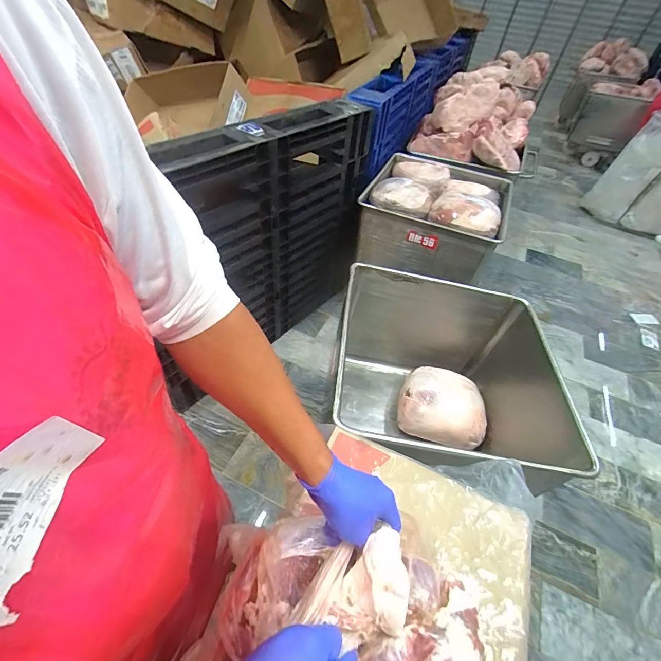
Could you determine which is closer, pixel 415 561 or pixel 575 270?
pixel 415 561

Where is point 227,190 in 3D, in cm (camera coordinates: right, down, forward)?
(-33.1, -45.2, 111.4)

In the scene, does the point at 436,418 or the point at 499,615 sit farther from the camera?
the point at 436,418

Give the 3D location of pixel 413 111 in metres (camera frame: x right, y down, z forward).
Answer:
(0.486, -1.284, 2.023)

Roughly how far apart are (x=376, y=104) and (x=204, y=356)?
5.232 feet

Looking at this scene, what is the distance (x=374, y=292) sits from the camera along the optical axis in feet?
4.155

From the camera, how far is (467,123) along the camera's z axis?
1802 mm

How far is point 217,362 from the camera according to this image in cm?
35.4

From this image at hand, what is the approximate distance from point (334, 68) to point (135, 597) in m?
2.555

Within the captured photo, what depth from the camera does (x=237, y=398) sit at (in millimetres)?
370

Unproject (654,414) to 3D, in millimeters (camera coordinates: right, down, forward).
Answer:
(1459, 377, 1557)

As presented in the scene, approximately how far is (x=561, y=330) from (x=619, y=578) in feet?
3.781

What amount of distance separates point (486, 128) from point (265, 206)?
123.0cm

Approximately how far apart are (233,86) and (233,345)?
156.8 centimetres

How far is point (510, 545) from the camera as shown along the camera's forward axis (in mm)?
578

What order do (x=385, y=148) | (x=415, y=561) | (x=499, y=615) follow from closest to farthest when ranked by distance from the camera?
(x=415, y=561), (x=499, y=615), (x=385, y=148)

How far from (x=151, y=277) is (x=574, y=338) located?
7.006ft

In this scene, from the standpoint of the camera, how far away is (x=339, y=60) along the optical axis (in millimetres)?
2067

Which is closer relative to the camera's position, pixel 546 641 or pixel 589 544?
pixel 546 641

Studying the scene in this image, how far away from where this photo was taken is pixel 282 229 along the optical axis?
1.370 m

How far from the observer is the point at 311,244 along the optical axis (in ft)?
5.399

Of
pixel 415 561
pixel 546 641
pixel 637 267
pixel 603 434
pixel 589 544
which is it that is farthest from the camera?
pixel 637 267

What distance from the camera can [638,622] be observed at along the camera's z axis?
108.6 cm
